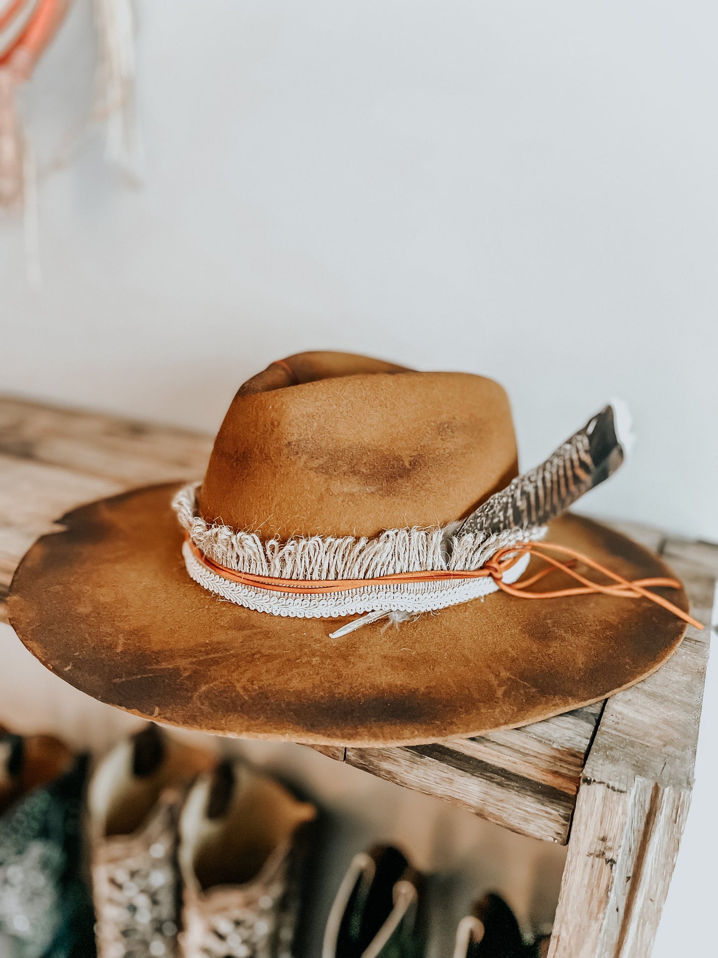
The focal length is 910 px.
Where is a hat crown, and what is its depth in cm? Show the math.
Pixel: (356, 447)
Opposite edges: (209, 462), (511, 433)
Span in the image = √((511 − 209)² + (462 − 433)²) = 303 px
True span ≈ 16.8 cm
Depth = focal length × true span / span in the image = 910 × 16.8 / 303 = 50.5 cm
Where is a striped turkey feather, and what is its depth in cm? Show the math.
Pixel: (552, 480)
Opposite edges: (453, 534), (625, 415)
Span in the image = √((625 − 453)² + (534 − 415)²) = 209 px
True span ≈ 11.5 cm
Depth = focal length × true span / span in the image = 910 × 11.5 / 209 = 50.1 cm
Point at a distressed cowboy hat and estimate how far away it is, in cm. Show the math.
Pixel: (353, 568)
Opposite edges: (13, 587), (655, 559)
Span in the image = √((655 − 13)² + (587 − 559)²) = 643 px
True span ≈ 35.6 cm
Depth = focal length × true span / span in the image = 910 × 35.6 / 643 = 50.4 cm
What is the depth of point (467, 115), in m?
0.671
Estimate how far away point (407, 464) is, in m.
0.504
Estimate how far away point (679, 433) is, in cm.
67.9
